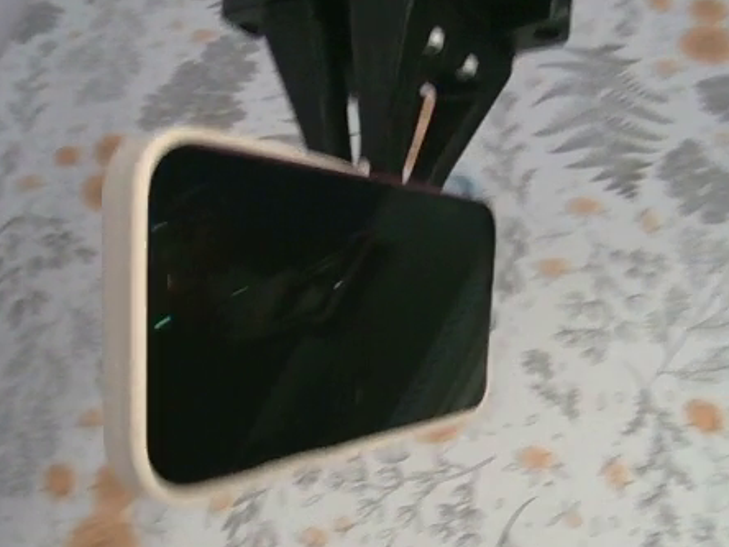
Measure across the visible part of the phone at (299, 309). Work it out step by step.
Physical size ≈ 7.2 cm
Edge pixels: (299, 151), (299, 465)
Apparent size = 465 - 151 = 314 px
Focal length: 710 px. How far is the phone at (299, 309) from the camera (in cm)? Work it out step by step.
Depth = focal length × physical size / apparent size = 710 × 7.2 / 314 = 16.3 cm
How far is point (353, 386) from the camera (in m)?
0.181
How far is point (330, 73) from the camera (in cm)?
20.4
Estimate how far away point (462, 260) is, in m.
0.221
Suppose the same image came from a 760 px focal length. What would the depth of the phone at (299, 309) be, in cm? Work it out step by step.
Depth = focal length × physical size / apparent size = 760 × 7.2 / 314 = 17.4 cm
